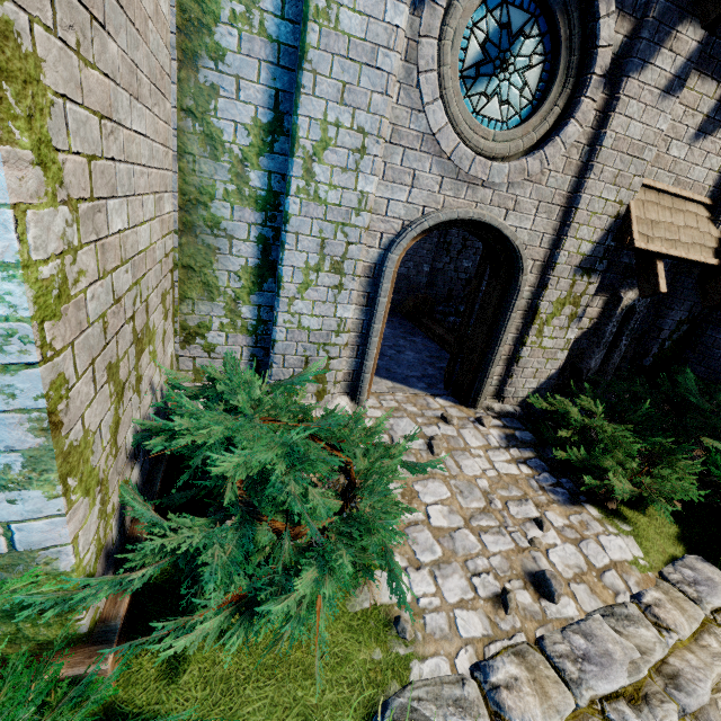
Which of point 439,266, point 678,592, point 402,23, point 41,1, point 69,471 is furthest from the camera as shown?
point 439,266

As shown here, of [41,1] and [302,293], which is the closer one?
[41,1]

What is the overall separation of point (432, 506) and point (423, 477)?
1.33ft

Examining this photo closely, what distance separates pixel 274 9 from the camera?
336 centimetres

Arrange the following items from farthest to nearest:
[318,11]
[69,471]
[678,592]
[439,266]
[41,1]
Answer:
[439,266]
[678,592]
[318,11]
[69,471]
[41,1]

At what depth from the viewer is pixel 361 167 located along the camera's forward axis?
3.94m

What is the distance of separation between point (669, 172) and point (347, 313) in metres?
5.28

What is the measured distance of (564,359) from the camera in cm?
639

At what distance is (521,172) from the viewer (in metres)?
4.55

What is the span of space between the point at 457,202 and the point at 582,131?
1.86 meters

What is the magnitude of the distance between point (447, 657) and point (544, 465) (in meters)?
3.13

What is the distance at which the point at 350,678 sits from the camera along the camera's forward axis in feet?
8.52

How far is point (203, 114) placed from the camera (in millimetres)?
3537

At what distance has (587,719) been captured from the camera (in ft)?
9.19

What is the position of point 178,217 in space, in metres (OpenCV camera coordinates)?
(-1.94, -1.52, 3.84)

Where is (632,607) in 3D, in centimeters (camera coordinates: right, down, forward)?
(268, 244, 355)

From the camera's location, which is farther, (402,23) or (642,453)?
(642,453)

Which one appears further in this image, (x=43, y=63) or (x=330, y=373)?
(x=330, y=373)

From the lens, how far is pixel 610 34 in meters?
4.15

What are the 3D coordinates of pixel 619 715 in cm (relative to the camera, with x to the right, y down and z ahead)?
(205, 282, 286)

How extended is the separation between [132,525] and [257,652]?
130 cm

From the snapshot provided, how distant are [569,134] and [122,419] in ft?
18.7

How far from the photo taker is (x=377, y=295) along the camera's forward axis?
4645 millimetres
